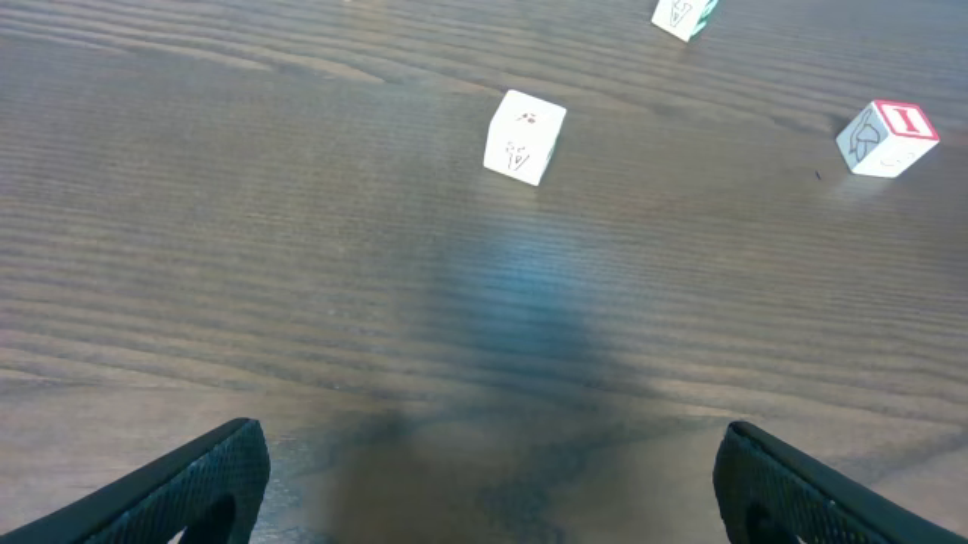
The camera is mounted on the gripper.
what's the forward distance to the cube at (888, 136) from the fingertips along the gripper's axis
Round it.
Around 20 centimetres.

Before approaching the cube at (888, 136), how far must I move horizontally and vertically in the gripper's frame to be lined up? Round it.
Right: 22 centimetres, then up: 2 centimetres.

